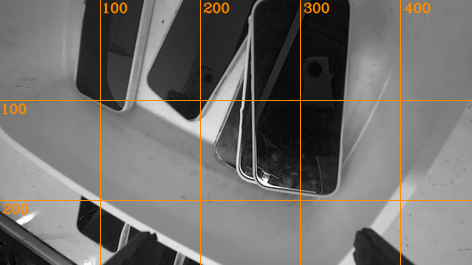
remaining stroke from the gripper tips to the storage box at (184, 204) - 8.3 centimeters
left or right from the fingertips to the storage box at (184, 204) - Left
